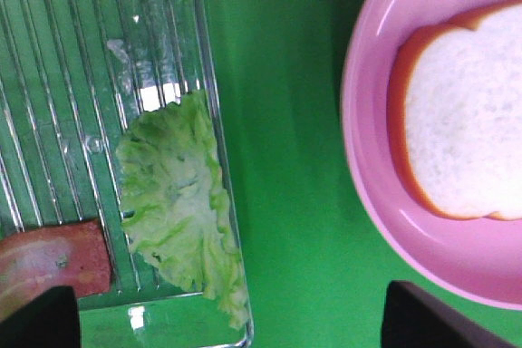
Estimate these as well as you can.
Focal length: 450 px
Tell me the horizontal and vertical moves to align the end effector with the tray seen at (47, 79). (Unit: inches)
Needs 3.4in left and 1.9in up to point at the tray seen at (47, 79).

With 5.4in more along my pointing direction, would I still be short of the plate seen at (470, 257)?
nope

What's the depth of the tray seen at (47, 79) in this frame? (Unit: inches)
Maybe 8.6in.

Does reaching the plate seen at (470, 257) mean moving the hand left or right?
Right, that's it.

